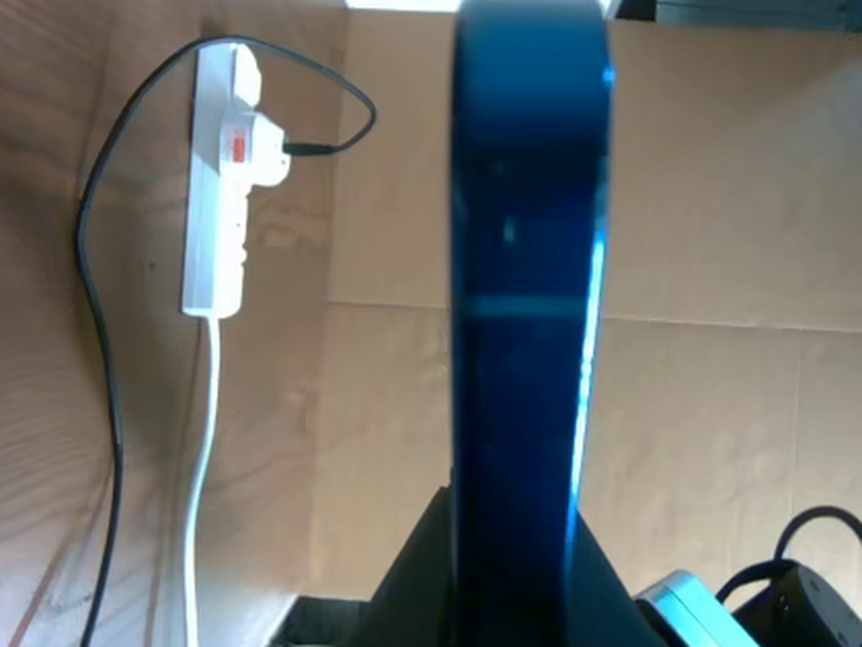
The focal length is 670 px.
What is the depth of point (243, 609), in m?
0.667
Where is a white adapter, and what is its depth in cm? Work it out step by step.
Position in the image: (241, 161)
Edge pixels: (230, 314), (246, 46)
Size in pixels = √((246 - 230)² + (314 - 46)²) = 268 px
Real size ≈ 20.3 cm
Distance from the camera = focal length × real size / size in pixels = 670 × 20.3 / 268 = 50.8 cm
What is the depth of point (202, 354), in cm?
53.0
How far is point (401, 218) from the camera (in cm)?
92.5
